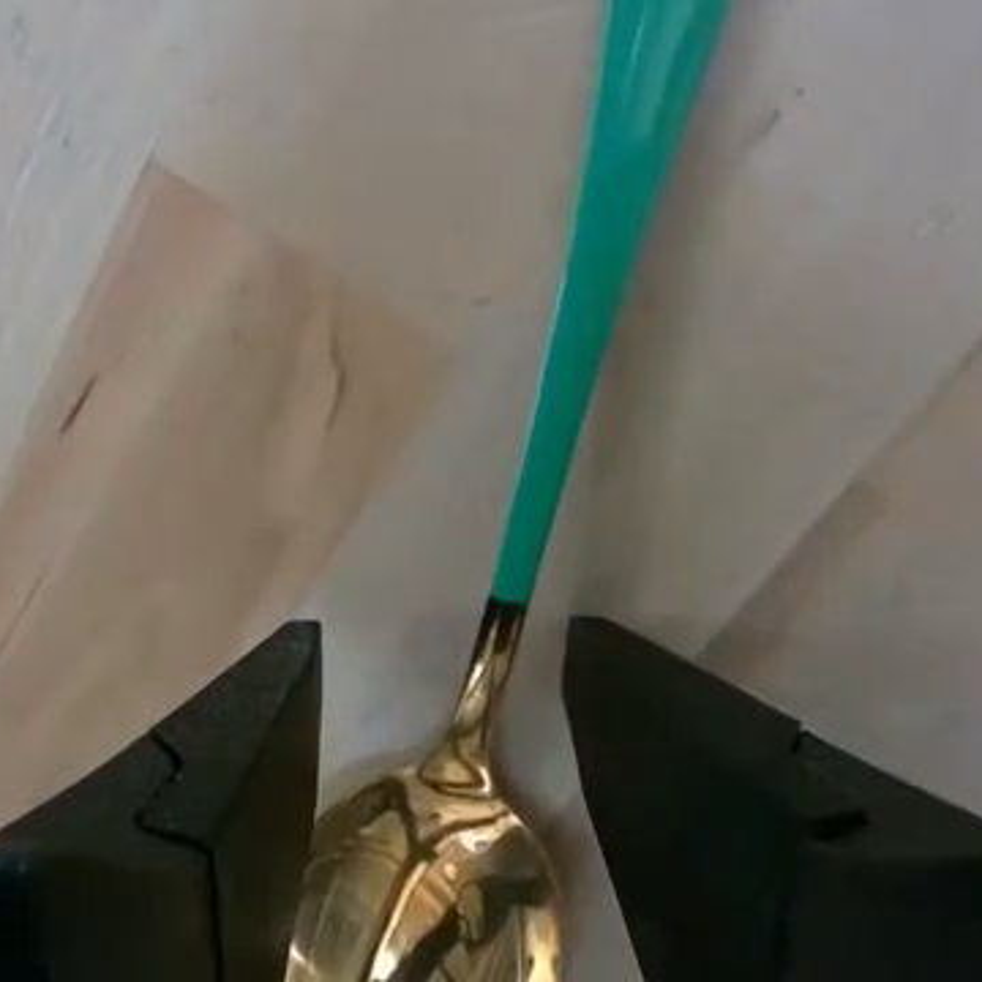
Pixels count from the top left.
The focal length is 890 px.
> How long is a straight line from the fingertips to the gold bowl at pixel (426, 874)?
About 2.9 centimetres
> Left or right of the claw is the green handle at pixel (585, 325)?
Right
